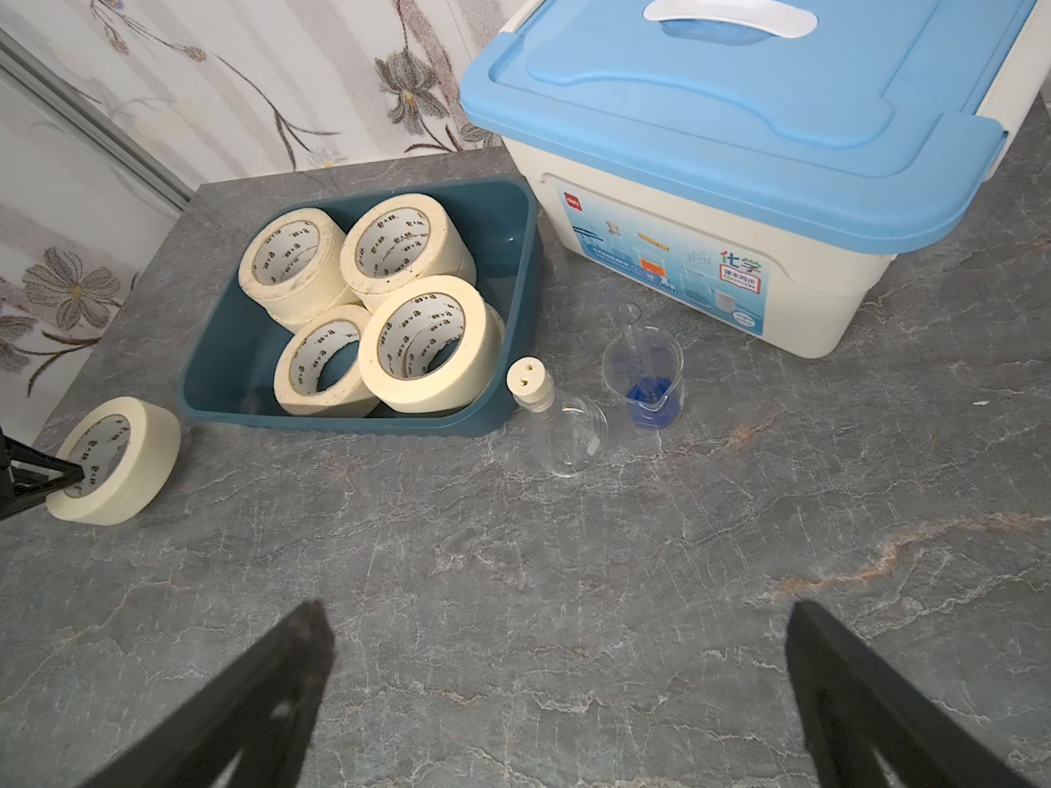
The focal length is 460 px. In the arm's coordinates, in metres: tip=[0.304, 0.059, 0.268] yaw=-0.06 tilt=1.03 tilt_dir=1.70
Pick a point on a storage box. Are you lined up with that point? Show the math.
Storage box: at (756, 128)
Going straight down, the gripper lands at: (668, 651)
Gap right in the picture ≈ 0.089 m
Gap up in the picture ≈ 0.228 m
Picture right, in the arm's axes = (cos(yaw), sin(yaw)) = (cos(-0.06), sin(-0.06)) = (0.998, -0.060)
Picture up, in the arm's axes = (-sin(yaw), cos(yaw)) = (0.060, 0.998)
Move = gap right × picture right + gap up × picture up = 0.089 × (0.998, -0.060) + 0.228 × (0.060, 0.998) = (0.103, 0.222) m
Target = tip + move = (0.304, 0.059) + (0.103, 0.222) = (0.407, 0.281) m
Distance to move = √(0.103² + 0.222²) = 0.245 m
Lined up (within 0.02 m)? 0.245 ≥ 0.02, so no
